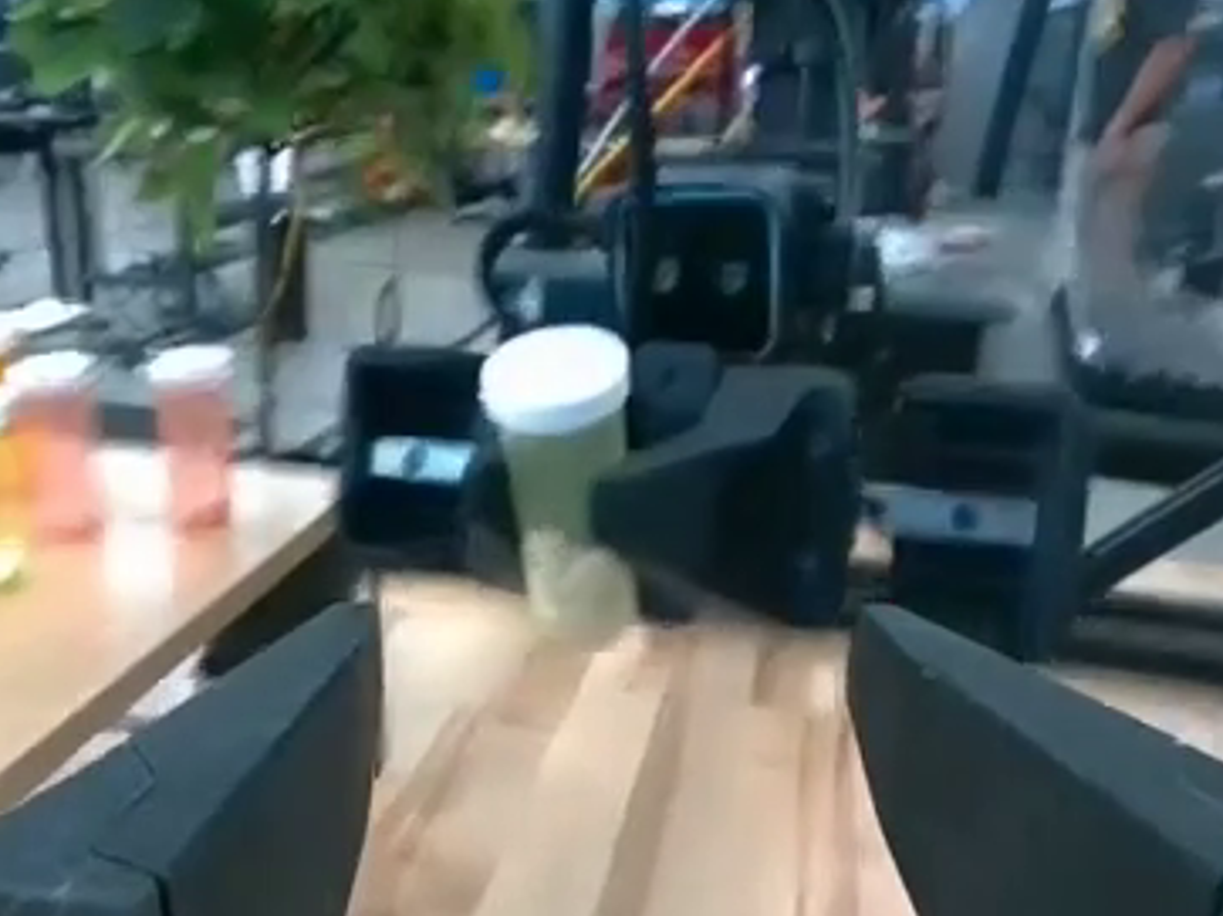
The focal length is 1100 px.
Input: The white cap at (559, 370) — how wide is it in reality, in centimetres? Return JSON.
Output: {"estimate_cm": 2.7}
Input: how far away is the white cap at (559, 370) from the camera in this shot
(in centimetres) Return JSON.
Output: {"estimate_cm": 19.9}
